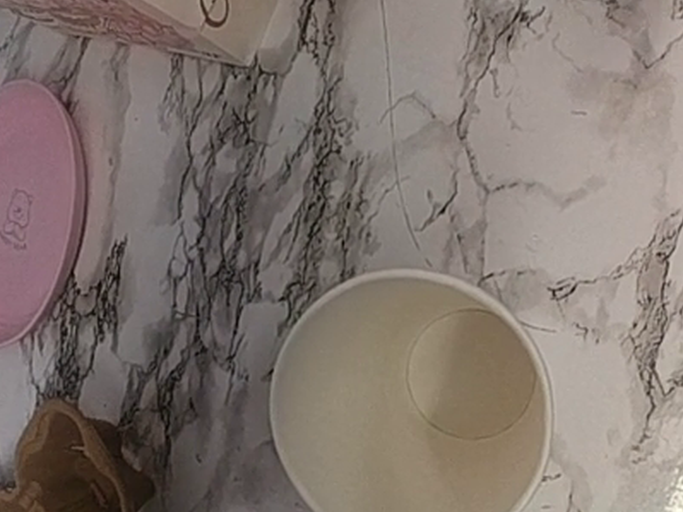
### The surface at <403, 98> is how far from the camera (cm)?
roughly 28.6 cm

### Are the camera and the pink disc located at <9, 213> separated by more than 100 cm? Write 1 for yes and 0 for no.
0

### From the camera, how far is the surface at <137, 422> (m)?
roughly 0.343 m

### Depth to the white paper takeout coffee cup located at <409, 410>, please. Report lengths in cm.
roughly 26.7 cm

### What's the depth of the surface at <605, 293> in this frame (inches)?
roughly 9.5 in

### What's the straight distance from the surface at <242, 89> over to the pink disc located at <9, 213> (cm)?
roughly 22.6 cm

